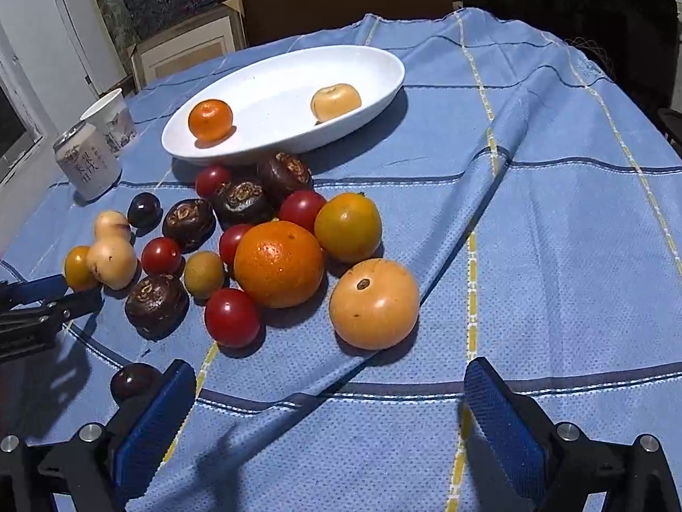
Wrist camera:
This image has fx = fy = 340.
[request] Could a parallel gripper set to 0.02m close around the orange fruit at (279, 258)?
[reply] no
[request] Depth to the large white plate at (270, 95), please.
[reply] That's 36.1cm.
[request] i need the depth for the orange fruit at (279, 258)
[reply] 15.7cm or so.
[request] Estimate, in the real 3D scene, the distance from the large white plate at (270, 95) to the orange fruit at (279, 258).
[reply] Around 29.1cm.
